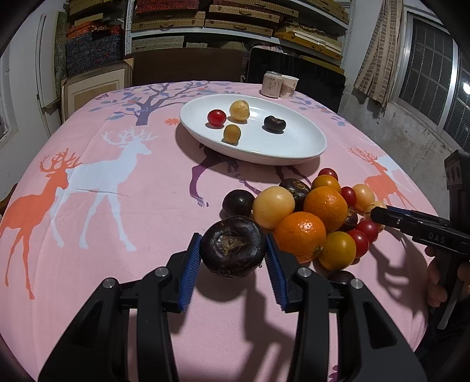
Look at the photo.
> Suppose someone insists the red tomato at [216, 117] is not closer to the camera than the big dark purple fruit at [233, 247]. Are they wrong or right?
Right
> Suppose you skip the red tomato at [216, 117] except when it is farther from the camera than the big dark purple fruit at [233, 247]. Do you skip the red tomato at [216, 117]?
No
